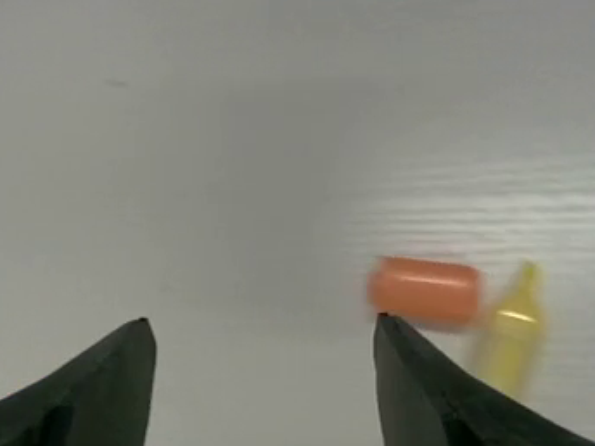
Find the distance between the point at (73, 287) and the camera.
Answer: 314 mm
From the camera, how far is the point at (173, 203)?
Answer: 313 mm
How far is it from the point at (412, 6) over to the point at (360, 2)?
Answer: 24 mm
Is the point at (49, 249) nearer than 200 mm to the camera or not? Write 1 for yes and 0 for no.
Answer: 0
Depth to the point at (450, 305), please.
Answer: 264 mm
